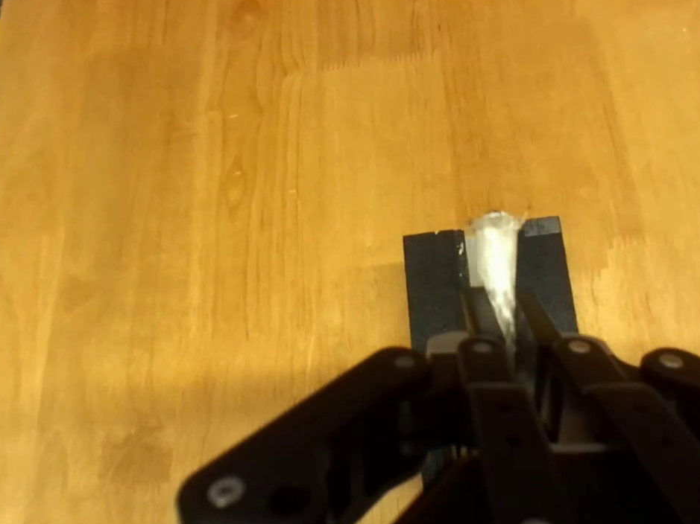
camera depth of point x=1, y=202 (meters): 0.357
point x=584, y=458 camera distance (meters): 0.090
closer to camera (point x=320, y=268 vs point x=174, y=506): point x=174, y=506
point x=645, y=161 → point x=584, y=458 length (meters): 0.247
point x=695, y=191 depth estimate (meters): 0.276
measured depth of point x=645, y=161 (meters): 0.286
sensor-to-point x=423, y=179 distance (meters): 0.308
